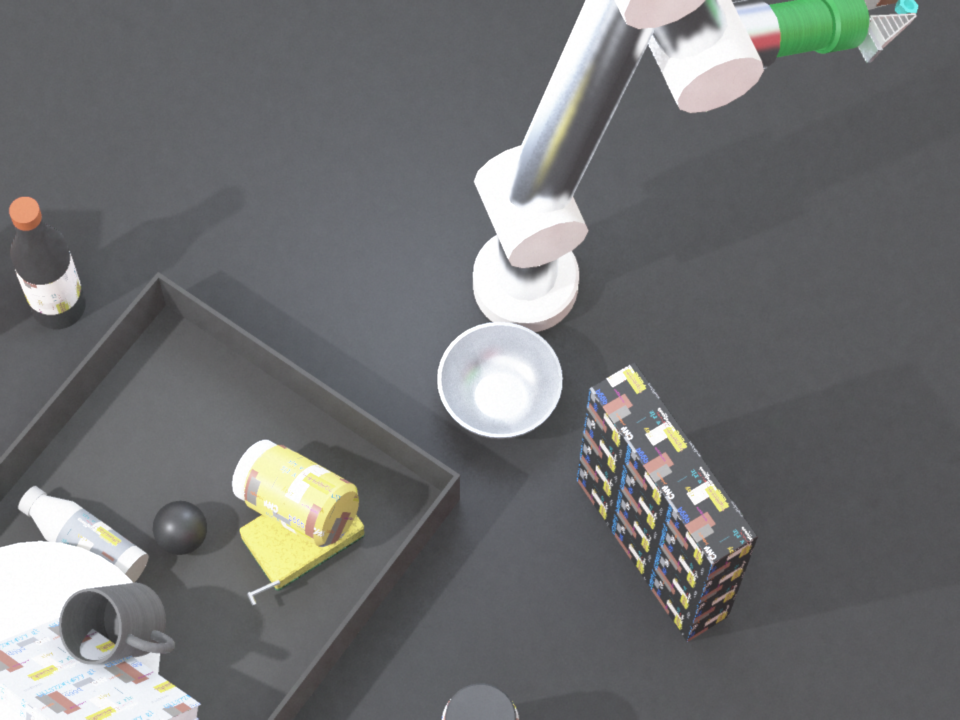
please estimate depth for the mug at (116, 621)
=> 2.4 m
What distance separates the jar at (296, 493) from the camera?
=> 2.4 m
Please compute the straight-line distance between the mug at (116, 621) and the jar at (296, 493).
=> 0.2 m
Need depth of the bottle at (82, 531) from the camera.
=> 2.5 m
